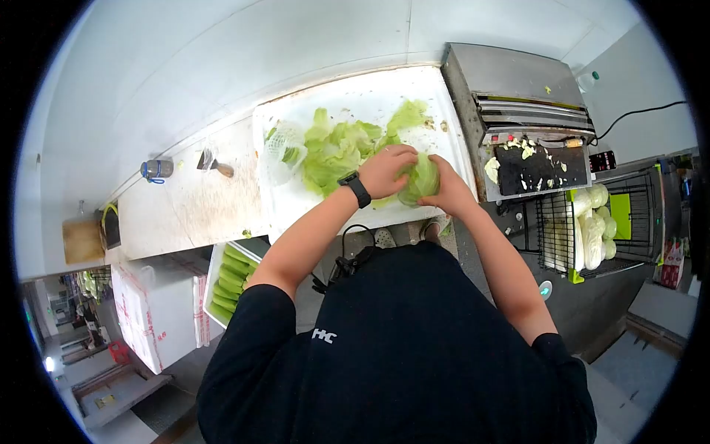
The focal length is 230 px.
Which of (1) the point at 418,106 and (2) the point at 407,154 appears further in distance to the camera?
(1) the point at 418,106

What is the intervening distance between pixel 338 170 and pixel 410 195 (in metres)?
0.206

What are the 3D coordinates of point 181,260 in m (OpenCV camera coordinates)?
(-1.071, 0.237, 1.079)

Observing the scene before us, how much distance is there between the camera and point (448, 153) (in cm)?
59.4

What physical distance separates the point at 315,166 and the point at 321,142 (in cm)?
6.7

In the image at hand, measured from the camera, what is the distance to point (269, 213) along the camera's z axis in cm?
64.8

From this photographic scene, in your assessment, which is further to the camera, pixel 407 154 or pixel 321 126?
pixel 321 126

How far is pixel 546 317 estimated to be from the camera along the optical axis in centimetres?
23.4

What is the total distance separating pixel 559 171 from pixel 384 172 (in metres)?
0.546

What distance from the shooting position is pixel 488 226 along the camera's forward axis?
1.174 feet

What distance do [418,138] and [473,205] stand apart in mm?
285

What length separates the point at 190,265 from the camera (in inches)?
44.94

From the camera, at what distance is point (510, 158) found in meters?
0.466

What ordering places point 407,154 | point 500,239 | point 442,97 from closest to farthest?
1. point 500,239
2. point 407,154
3. point 442,97

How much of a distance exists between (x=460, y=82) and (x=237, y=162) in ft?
2.445

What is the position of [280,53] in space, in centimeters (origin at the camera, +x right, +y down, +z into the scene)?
(-24.6, -54.5, 55.6)

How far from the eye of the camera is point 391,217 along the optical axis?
583 mm

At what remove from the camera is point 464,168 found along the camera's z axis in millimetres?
555

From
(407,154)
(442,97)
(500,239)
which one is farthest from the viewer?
(442,97)

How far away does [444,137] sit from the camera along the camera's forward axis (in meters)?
0.589

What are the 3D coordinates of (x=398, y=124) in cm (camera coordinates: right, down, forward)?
(11.9, -27.0, 58.3)

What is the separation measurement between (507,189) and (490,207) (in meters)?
1.010
